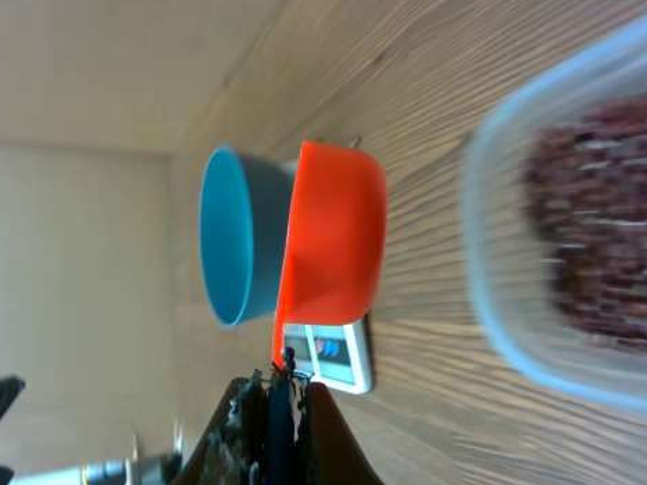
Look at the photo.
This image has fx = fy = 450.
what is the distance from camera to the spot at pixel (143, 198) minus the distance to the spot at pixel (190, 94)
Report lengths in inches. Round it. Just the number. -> 13
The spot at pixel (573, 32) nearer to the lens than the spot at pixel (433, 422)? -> yes
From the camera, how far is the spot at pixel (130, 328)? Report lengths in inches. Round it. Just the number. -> 42
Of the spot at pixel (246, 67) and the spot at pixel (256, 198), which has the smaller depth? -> spot at pixel (256, 198)
